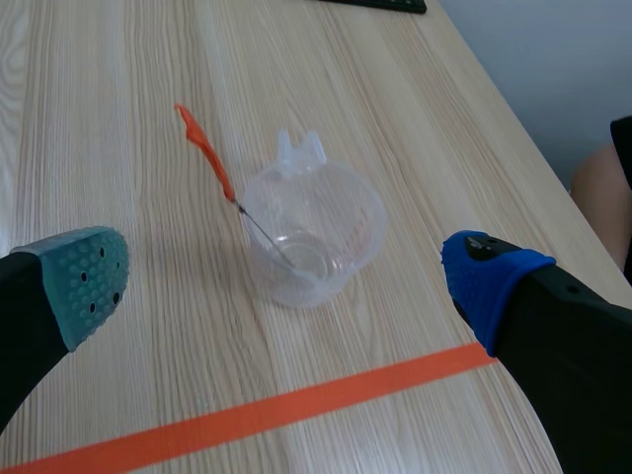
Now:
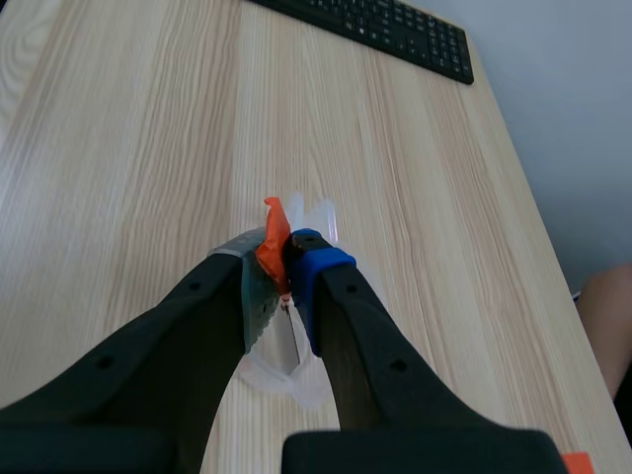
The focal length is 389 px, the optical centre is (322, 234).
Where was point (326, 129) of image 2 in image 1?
[297, 82]
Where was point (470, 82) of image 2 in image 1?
[424, 11]
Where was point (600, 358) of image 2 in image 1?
[603, 236]
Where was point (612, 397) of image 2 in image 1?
[621, 268]
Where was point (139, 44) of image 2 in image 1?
[109, 45]
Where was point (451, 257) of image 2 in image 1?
[439, 169]
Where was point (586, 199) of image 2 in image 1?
[562, 98]
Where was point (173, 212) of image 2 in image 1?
[180, 181]
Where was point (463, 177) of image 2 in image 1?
[435, 97]
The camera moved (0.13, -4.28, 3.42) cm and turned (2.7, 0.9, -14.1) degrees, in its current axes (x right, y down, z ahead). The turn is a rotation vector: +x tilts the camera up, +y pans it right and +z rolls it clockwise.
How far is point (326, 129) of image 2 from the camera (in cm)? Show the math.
In image 1: (297, 82)
Lens distortion: small
Without the rotation = (297, 82) rotated by (-2.7, -0.9, 14.1) degrees = (326, 100)
Disparity in y = 100 - 129 = -29 px
Pixels from centre = 100 - 234 = -134 px
Depth = (focal length * move down - pixels from centre * move ahead) / disparity = (389 * (-4.28) - (-134) * 3.42) / (-29) = (-1664.92 - (-458.28)) / (-29) = -1206.64 / (-29) = 41.6 cm
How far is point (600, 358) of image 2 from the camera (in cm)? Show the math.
In image 1: (603, 236)
Lens distortion: too large to triangulate
Estimated depth ≈ 51.1 cm
